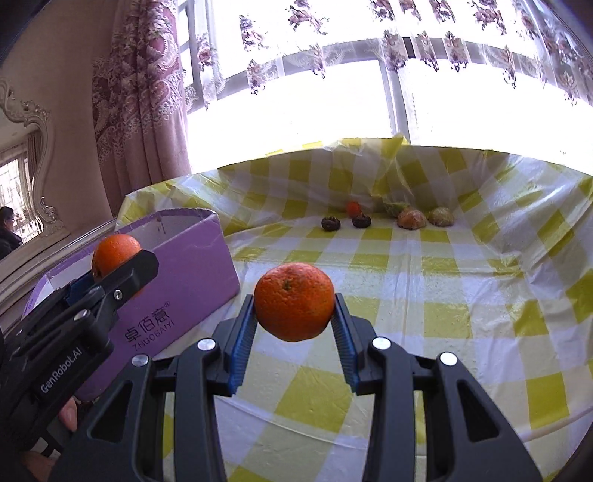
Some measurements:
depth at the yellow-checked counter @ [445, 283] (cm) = 26
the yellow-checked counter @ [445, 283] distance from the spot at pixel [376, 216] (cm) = 28
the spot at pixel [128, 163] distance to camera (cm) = 57
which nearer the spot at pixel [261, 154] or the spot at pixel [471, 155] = spot at pixel [471, 155]
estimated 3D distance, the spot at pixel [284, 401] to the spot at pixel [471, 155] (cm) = 60
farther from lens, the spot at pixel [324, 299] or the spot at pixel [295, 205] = spot at pixel [295, 205]
